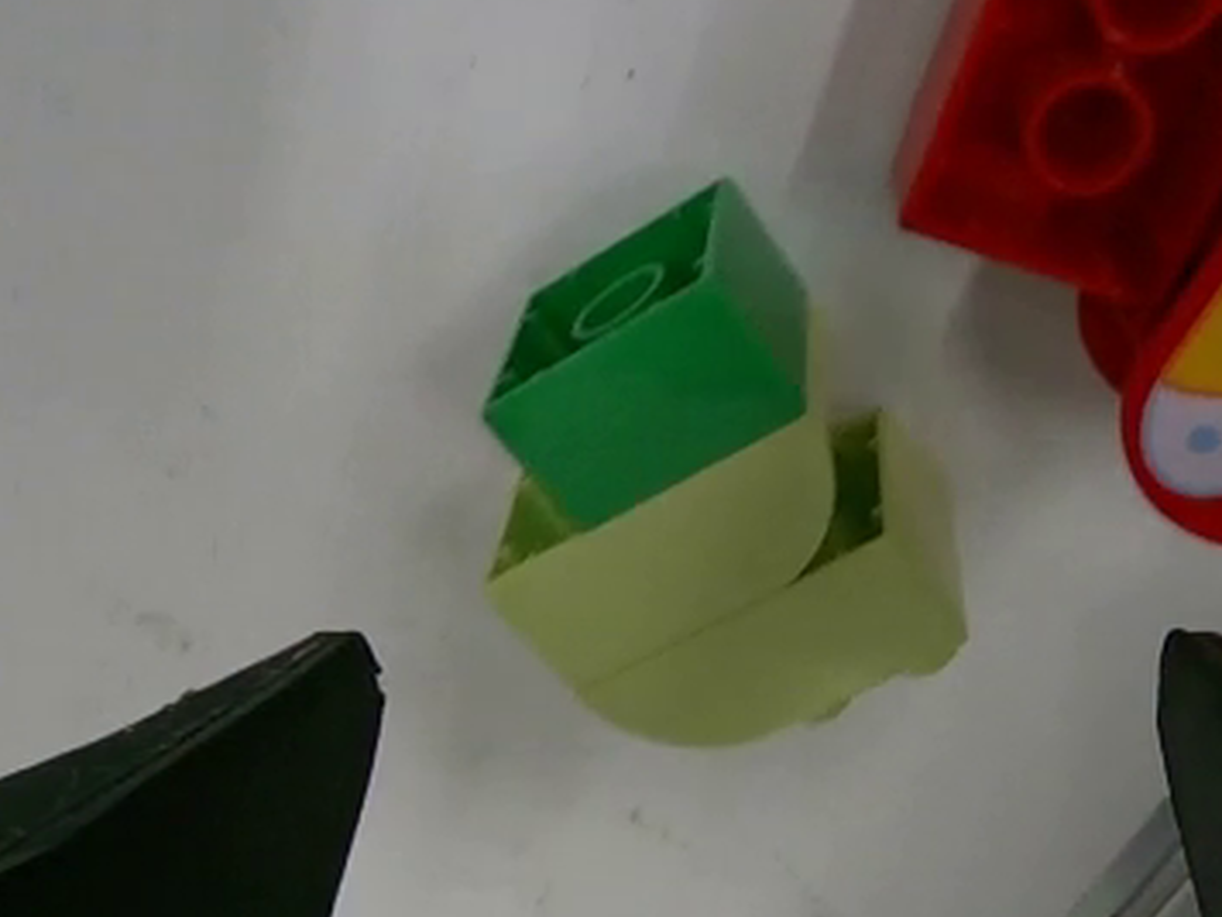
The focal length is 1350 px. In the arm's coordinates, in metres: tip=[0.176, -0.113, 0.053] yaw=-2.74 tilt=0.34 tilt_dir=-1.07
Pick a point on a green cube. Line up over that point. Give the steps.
Green cube: at (647, 352)
Going straight down, the gripper lands at: (764, 589)
Error right in the image ≈ -0.011 m
Error up in the image ≈ 0.032 m
Image right, in the arm's axes = (cos(yaw), sin(yaw)) = (cos(-2.74), sin(-2.74)) = (-0.920, -0.391)
Image up, in the arm's axes = (-sin(yaw), cos(yaw)) = (0.391, -0.920)
Move = error right · image right + error up · image up = -0.011 · (-0.920, -0.391) + 0.032 · (0.391, -0.920) = (0.023, -0.025) m
New position = tip + move = (0.176, -0.113) + (0.023, -0.025) = (0.199, -0.138) m
Length of the move = √(0.023² + (-0.025)²) = 0.034 m
Lined up to begin with (within 0.02 m)? 0.034 ≥ 0.02, so no
